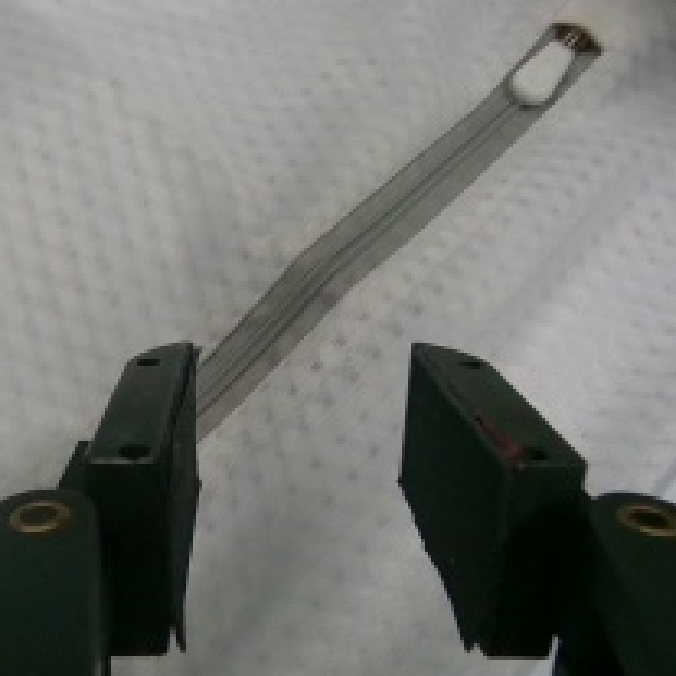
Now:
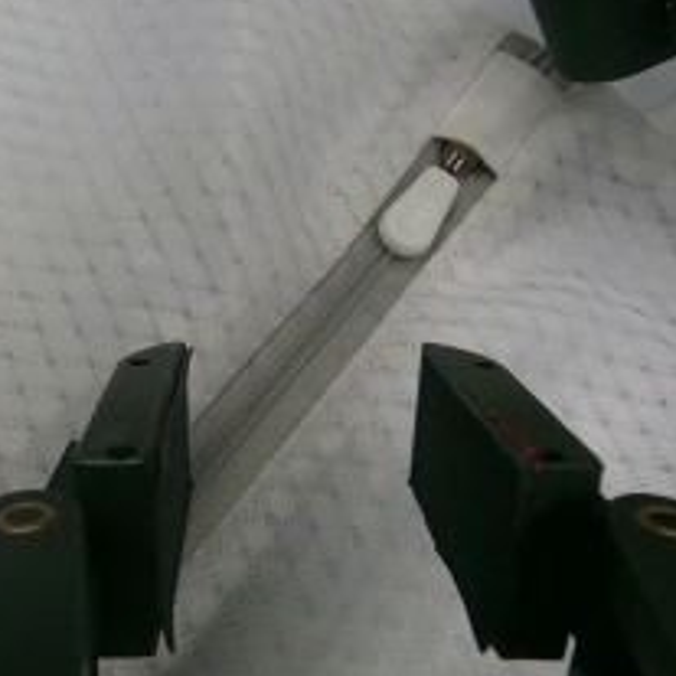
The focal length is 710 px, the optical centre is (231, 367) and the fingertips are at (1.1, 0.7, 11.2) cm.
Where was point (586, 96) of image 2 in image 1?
out of view
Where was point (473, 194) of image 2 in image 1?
[582, 65]
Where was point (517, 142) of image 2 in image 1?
[620, 24]
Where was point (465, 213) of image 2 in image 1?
[577, 77]
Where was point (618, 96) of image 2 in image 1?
out of view
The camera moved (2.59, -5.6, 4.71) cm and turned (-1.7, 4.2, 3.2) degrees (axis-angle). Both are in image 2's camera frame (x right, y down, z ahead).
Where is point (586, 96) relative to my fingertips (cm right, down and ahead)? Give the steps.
Match in image 1: out of view, so can't triangulate
Depth ≈ 14.8 cm
Right of the camera = (x − centre x) × depth ÷ focal length = (586 − 231) × 14.8 ÷ 710 = 7.4 cm
Down from the camera = (y − centre y) × depth ÷ focal length = (96 − 367) × 14.8 ÷ 710 = -5.6 cm
From the fingertips = (right, down, depth) − fingertips = (7.4, -5.6, 14.8) − (1.1, 0.7, 11.2) = (6.3, -6.3, 3.6) cm
Between the fingers? no
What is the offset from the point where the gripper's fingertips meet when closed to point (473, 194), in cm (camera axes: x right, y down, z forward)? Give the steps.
Match in image 1: (582, 65)
Lens distortion: small
With the camera's turn undone = (582, 65) rotated by (1.7, -4.2, -3.2) degrees = (506, 32)
Disparity in y = 32 − 194 = -162 px
Pixels from centre = 32 − 367 = -335 px
Depth = (focal length × move down − pixels from centre × move ahead) ÷ disparity = (710 × (-5.6) − (-335) × 4.71) ÷ (-162) = (-3976 − (-1577.85)) ÷ (-162) = -2398.15 ÷ (-162) = 14.8 cm
Right of the camera = (x − centre x) × depth ÷ focal length = (473 − 231) × 14.8 ÷ 710 = 5.0 cm
Down from the camera = (y − centre y) × depth ÷ focal length = (194 − 367) × 14.8 ÷ 710 = -3.6 cm
From the fingertips = (right, down, depth) − fingertips = (5.0, -3.6, 14.8) − (1.1, 0.7, 11.2) = (3.9, -4.3, 3.6) cm
Between the fingers? no
